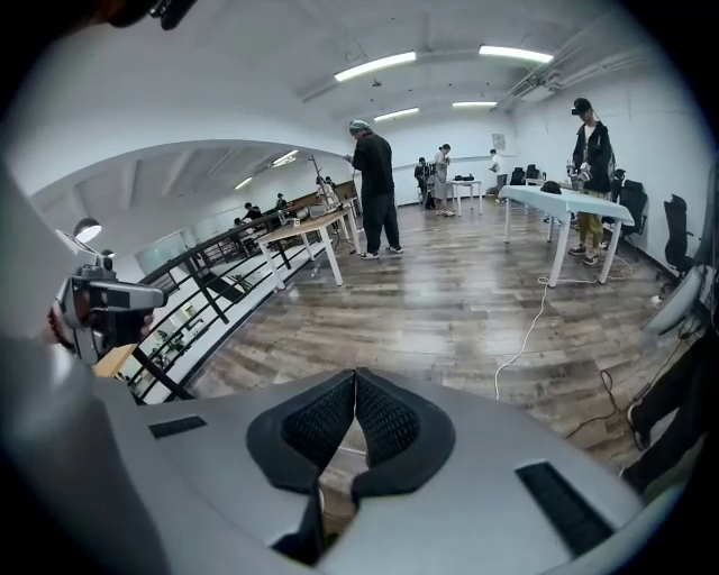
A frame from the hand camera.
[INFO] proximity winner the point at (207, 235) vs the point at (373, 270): the point at (373, 270)
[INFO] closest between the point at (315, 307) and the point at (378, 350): the point at (378, 350)
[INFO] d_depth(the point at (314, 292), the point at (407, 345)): 0.94m
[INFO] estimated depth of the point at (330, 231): 4.76m
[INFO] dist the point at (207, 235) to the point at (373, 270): 6.67m
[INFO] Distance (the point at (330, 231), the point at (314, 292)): 3.22m
